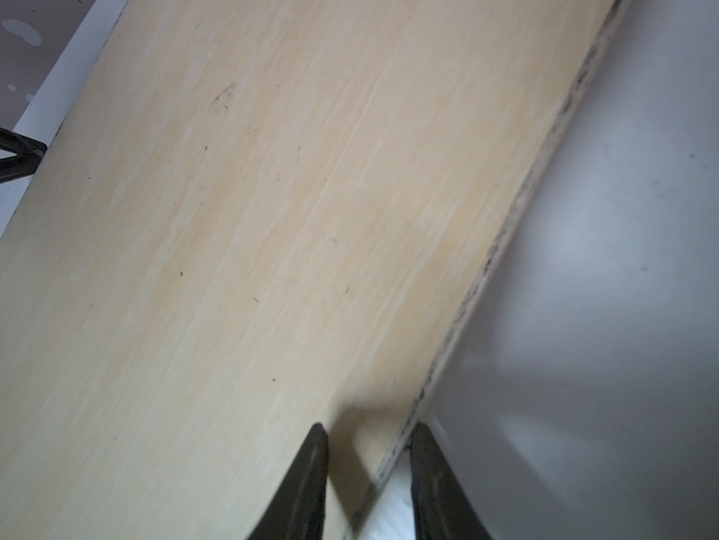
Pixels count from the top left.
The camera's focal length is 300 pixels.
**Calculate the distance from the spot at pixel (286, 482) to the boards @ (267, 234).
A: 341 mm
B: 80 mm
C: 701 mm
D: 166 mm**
B

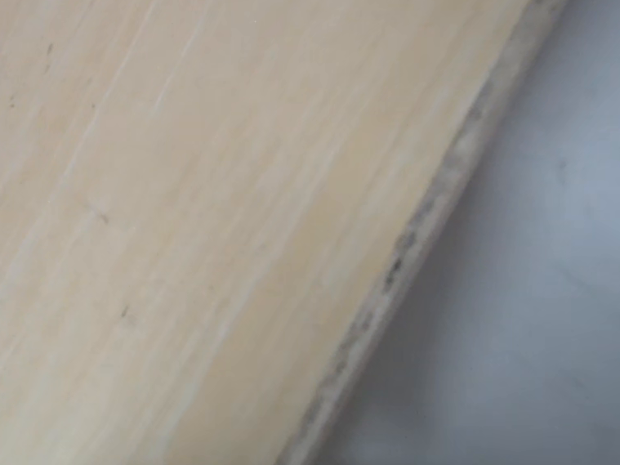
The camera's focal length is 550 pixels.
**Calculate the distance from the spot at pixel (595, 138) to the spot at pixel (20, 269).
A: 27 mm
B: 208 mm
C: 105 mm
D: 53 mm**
C

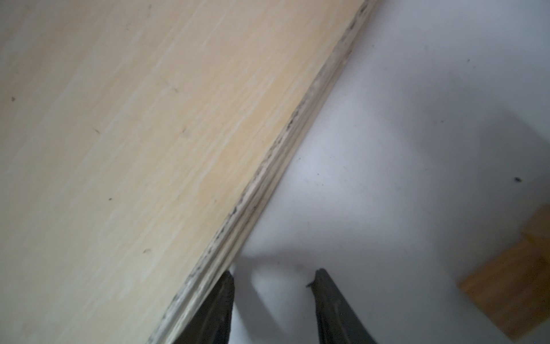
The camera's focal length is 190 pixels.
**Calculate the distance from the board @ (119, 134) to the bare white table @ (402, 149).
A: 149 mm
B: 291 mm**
A

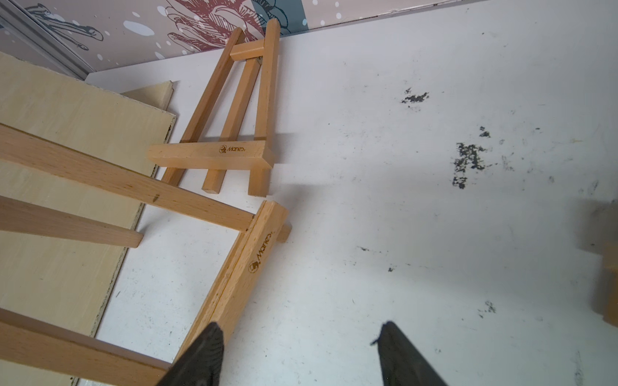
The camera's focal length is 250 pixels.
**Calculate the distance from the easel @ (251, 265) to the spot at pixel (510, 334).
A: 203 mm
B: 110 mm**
A

